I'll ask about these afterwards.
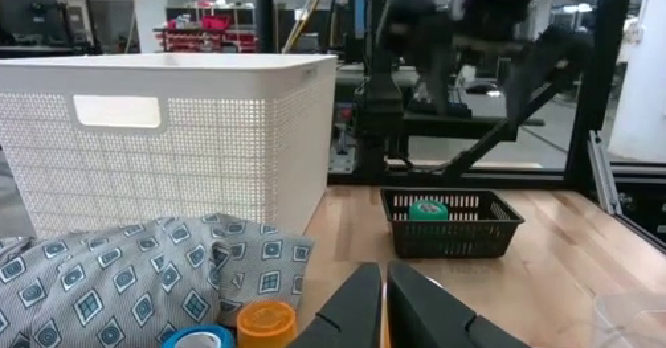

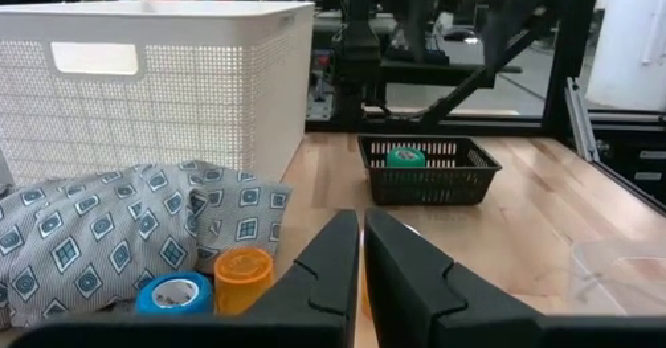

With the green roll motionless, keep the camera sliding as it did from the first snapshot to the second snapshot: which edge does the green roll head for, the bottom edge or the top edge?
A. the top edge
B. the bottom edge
A
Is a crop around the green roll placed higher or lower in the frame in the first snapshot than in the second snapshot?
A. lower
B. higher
A
